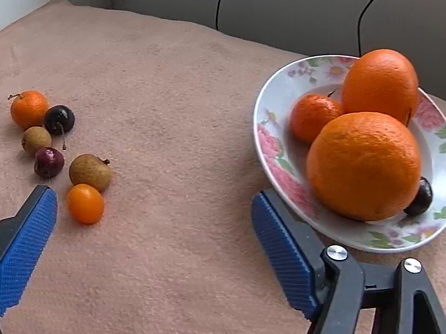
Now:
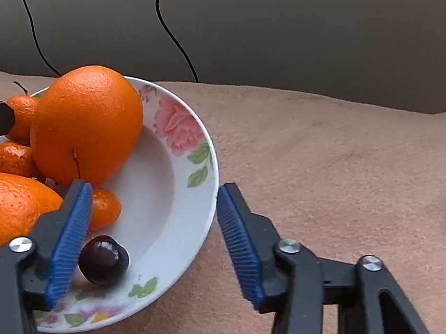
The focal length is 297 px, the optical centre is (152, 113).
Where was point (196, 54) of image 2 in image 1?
hidden
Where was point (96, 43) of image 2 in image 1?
[282, 28]
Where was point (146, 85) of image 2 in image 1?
hidden
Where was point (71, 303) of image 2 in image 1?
[398, 230]
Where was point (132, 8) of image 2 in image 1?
[329, 7]
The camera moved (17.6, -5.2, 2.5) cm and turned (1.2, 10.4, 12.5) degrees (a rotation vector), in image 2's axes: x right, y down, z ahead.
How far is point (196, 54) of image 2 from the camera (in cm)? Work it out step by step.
Match in image 1: hidden, so can't triangulate
Estimated depth ≈ 38.5 cm
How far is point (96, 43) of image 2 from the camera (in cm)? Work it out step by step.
Match in image 1: (282, 28)
Lens distortion: too large to triangulate
Estimated depth ≈ 42.4 cm
